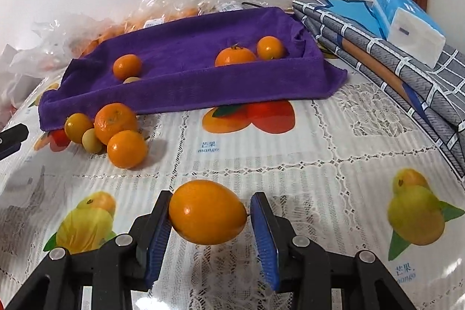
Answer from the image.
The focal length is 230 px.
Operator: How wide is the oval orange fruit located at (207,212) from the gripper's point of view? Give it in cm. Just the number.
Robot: 3.7
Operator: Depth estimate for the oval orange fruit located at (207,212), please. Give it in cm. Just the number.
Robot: 9.7
